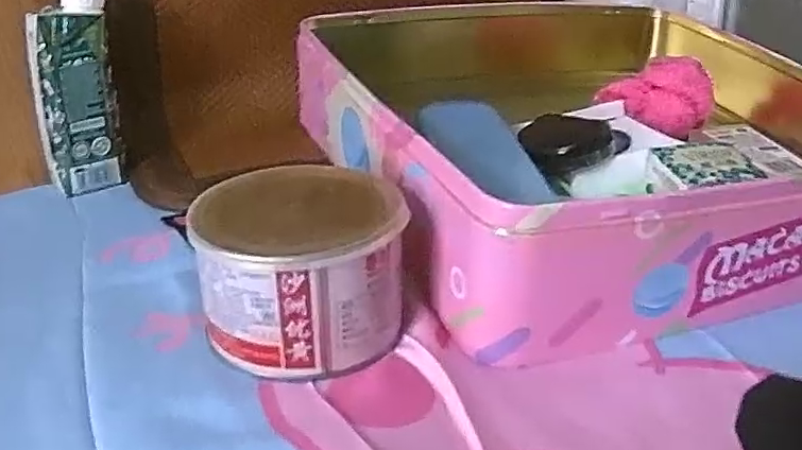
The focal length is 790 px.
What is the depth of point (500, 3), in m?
0.58
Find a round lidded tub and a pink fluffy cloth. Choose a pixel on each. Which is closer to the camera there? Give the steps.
Round lidded tub: pixel (302, 276), depth ≈ 27.7 cm
Pink fluffy cloth: pixel (663, 90), depth ≈ 44.9 cm
Compare the depths: 27.7 < 44.9
Answer: round lidded tub
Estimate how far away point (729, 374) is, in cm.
28.3
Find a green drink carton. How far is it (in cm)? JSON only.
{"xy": [73, 106], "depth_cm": 46.6}
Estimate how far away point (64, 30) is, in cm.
44.4
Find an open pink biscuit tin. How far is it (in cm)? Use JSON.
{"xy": [684, 265], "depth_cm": 28.9}
